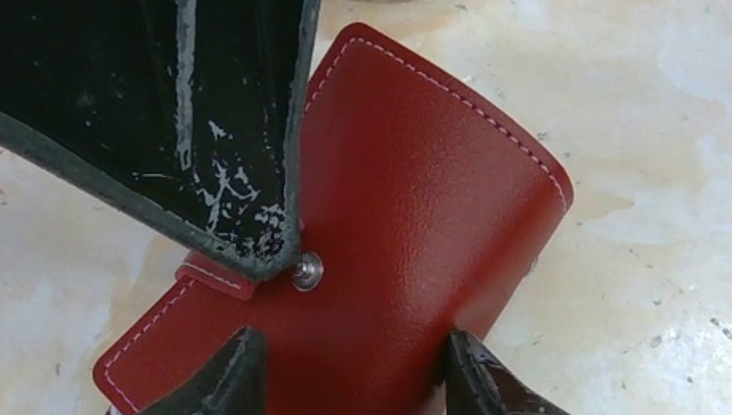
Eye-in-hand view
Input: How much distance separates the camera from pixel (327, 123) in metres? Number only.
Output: 0.154
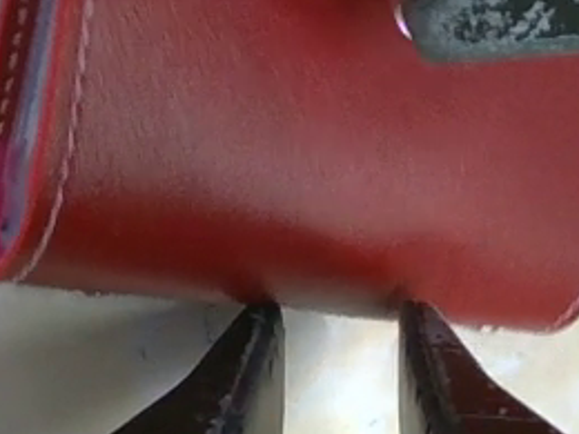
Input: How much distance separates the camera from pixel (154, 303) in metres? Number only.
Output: 0.146
